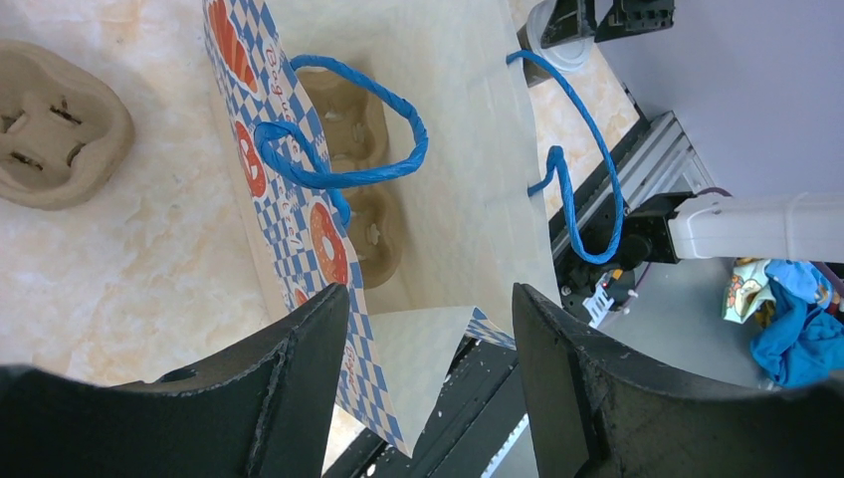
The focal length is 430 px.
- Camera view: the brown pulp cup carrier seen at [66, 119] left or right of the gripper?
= left
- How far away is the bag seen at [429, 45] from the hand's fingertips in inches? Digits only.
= 9.1
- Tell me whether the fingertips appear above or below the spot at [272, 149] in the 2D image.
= below
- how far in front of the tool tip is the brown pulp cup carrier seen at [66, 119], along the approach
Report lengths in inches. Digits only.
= 8.3
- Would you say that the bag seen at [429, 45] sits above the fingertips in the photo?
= yes
